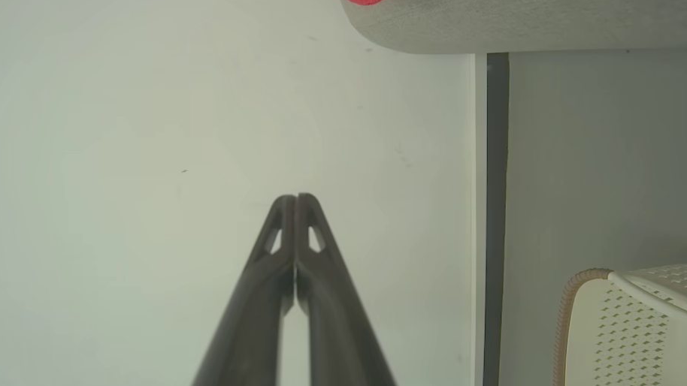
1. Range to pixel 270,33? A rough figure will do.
~55 cm
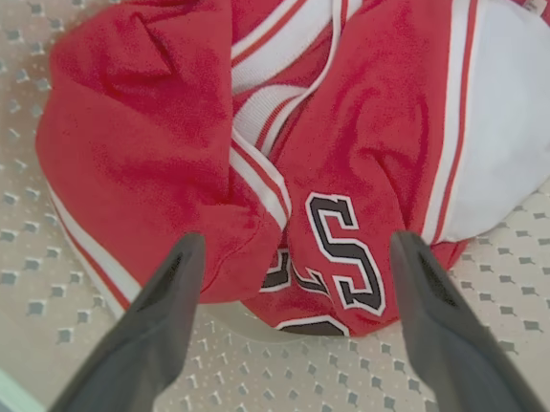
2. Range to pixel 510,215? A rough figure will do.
~23 cm
